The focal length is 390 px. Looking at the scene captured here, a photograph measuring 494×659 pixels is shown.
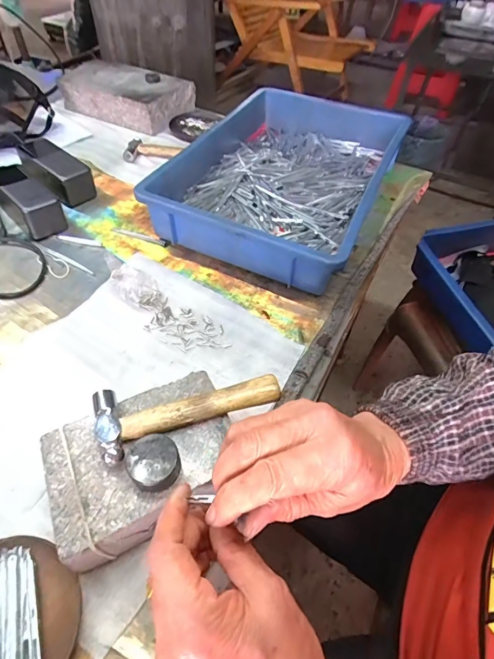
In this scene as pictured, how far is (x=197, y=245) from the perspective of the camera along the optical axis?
54.0 centimetres

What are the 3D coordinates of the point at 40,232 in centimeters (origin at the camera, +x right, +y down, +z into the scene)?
(-29.6, -13.9, 55.6)

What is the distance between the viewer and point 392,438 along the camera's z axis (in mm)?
254

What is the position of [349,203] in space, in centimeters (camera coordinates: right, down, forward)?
(16.4, -20.2, 62.4)

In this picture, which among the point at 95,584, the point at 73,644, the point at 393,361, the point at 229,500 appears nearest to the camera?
the point at 229,500

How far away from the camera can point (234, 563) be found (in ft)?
0.699

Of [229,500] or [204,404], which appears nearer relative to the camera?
[229,500]

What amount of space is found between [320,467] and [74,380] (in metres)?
0.307

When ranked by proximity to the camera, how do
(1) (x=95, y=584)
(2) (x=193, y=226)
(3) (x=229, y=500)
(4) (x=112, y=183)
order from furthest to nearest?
1. (4) (x=112, y=183)
2. (2) (x=193, y=226)
3. (1) (x=95, y=584)
4. (3) (x=229, y=500)

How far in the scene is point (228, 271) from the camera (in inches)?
21.33

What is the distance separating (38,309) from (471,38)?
72.31 inches

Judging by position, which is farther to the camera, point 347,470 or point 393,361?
point 393,361

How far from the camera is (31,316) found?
1.550 ft

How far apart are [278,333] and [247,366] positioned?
0.061m

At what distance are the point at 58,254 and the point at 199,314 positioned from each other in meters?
0.229

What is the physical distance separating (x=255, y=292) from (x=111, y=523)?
0.322m

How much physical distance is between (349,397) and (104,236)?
76.7cm

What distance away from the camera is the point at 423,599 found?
0.293 meters

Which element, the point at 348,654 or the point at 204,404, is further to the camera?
the point at 348,654

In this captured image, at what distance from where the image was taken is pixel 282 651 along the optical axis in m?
0.183

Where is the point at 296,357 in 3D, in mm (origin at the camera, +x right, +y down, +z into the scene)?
(57, 33, 450)

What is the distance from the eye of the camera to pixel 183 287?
1.682 ft

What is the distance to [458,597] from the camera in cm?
27.8
